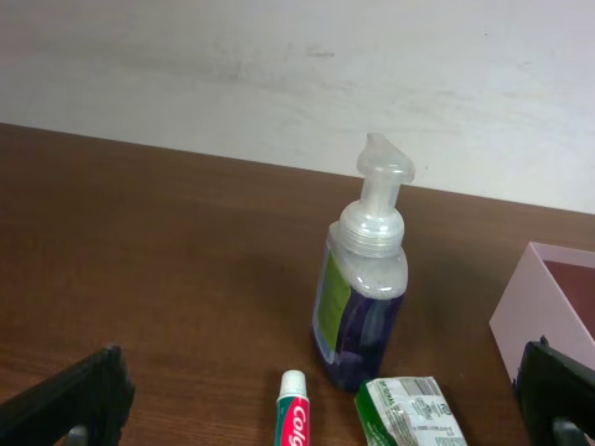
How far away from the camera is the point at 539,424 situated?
82mm

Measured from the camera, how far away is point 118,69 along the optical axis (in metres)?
0.592

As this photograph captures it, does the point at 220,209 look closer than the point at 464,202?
Yes

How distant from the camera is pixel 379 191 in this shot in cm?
23.4

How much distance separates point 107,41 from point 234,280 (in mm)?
414

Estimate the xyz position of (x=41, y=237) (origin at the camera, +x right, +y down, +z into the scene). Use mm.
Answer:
(-250, 14, 412)

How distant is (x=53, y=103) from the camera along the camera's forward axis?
24.76 inches

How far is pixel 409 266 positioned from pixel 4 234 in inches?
16.11

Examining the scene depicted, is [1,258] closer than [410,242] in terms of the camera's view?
Yes

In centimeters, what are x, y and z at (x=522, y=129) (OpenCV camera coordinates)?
(32.7, -13.6, 55.9)

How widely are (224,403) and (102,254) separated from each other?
0.208m

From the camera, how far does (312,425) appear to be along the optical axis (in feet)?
0.860

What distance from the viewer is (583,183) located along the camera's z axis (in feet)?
1.924

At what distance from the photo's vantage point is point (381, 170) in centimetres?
22.5

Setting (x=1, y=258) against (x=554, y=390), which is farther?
(x=1, y=258)

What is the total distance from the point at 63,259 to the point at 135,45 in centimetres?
33.6

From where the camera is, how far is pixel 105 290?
356mm

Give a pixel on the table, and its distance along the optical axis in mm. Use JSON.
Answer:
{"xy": [115, 273], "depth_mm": 376}
